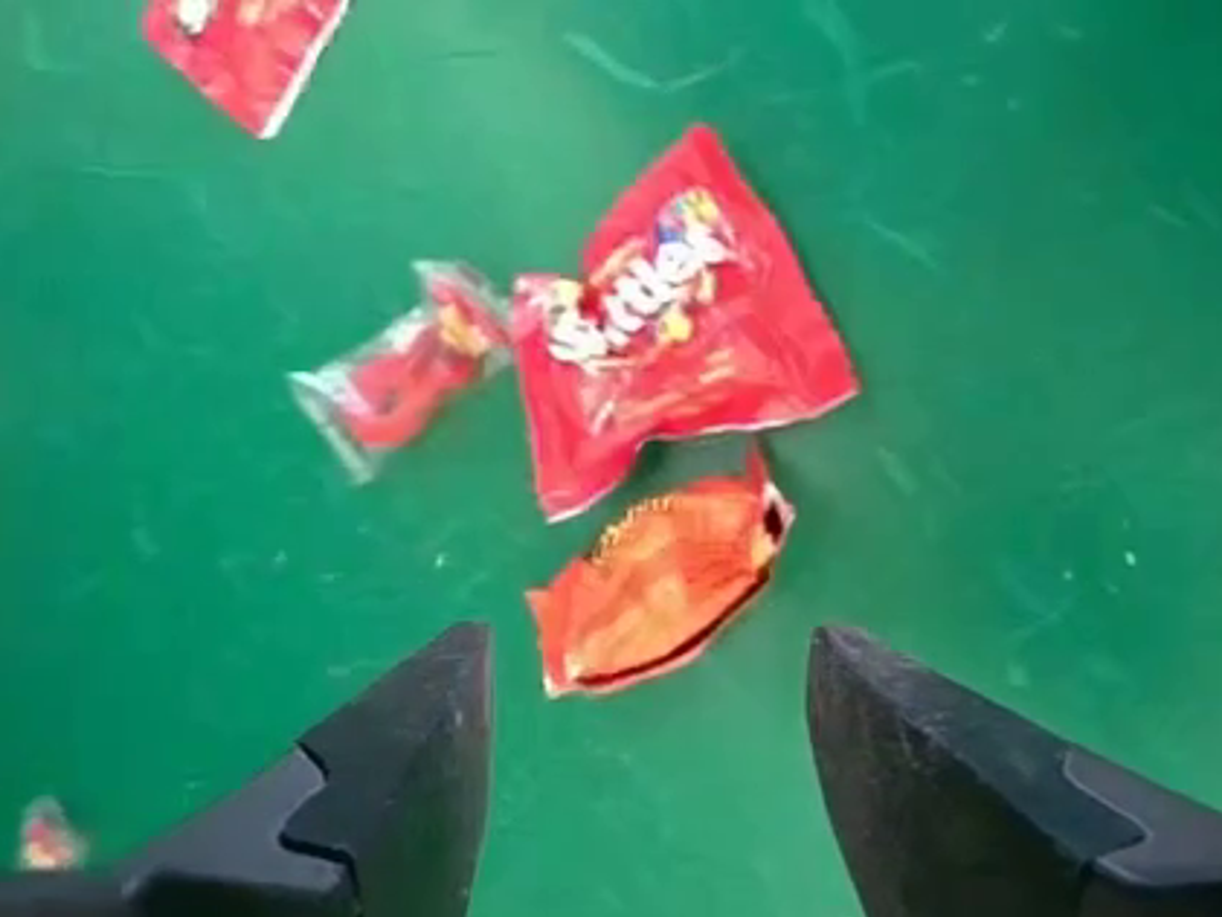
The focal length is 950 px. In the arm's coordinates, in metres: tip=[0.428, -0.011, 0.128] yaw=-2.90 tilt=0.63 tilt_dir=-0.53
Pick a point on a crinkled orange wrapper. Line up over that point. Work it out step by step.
Crinkled orange wrapper: pixel (642, 599)
Where the gripper would land: (883, 627)
Error right in the image ~ -0.052 m
Error up in the image ~ 0.007 m
Image right, in the arm's axes = (cos(yaw), sin(yaw)) = (cos(-2.90), sin(-2.90)) = (-0.971, -0.239)
Image up, in the arm's axes = (-sin(yaw), cos(yaw)) = (0.239, -0.971)
Move = error right * image right + error up * image up = -0.052 * (-0.971, -0.239) + 0.007 * (0.239, -0.971) = (0.052, 0.006) m
Goal = tip + move = (0.428, -0.011) + (0.052, 0.006) = (0.480, -0.005) m
Distance to move = sqrt(0.052**2 + 0.006**2) = 0.052 m
Lined up to begin with (within 0.02 m)? 0.052 >= 0.02, so no
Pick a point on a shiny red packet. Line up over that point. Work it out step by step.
Shiny red packet: pixel (677, 346)
Where the gripper would land: (883, 627)
Error right in the image ~ -0.042 m
Error up in the image ~ 0.067 m
Image right, in the arm's axes = (cos(yaw), sin(yaw)) = (cos(-2.90), sin(-2.90)) = (-0.971, -0.239)
Image up, in the arm's axes = (-sin(yaw), cos(yaw)) = (0.239, -0.971)
Move = error right * image right + error up * image up = -0.042 * (-0.971, -0.239) + 0.067 * (0.239, -0.971) = (0.057, -0.055) m
Goal = tip + move = (0.428, -0.011) + (0.057, -0.055) = (0.485, -0.066) m
Distance to move = sqrt(0.057**2 + (-0.055)**2) = 0.079 m
Lined up to begin with (within 0.02 m)? 0.079 >= 0.02, so no
